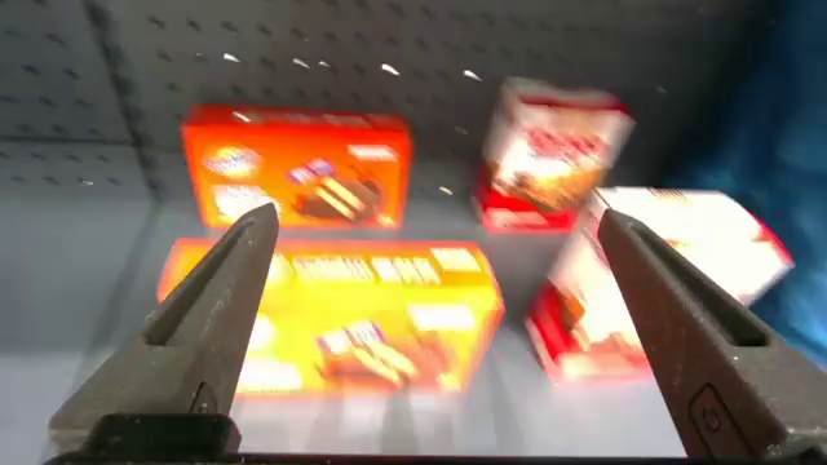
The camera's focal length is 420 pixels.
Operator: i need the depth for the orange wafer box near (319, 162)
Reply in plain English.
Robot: Somewhere near 38.2cm.
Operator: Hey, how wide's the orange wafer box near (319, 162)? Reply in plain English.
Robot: Maybe 11.2cm.
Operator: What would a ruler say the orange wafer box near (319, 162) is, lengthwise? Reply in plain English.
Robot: I'd say 19.4cm.
